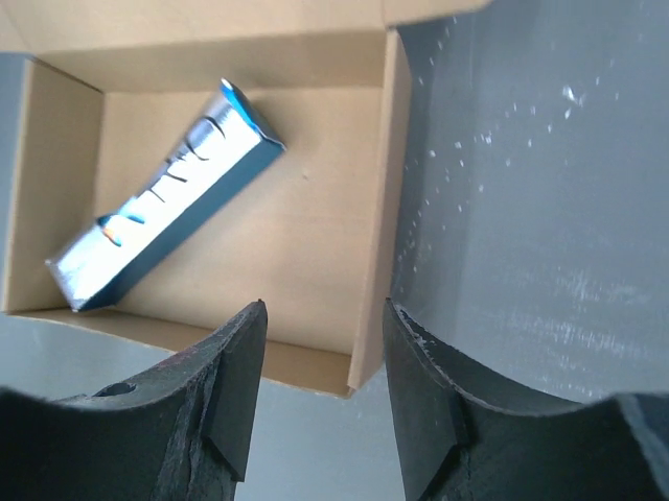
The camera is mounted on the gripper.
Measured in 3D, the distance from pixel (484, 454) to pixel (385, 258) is 18.0 cm.
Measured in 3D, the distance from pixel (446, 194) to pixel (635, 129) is 10.4 cm.
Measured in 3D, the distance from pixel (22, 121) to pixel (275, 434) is 28.1 cm.
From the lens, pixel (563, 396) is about 22.6 cm away.
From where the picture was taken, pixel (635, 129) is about 21.9 cm away.
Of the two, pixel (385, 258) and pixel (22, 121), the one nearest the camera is pixel (385, 258).
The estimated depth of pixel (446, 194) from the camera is 25.0 cm.
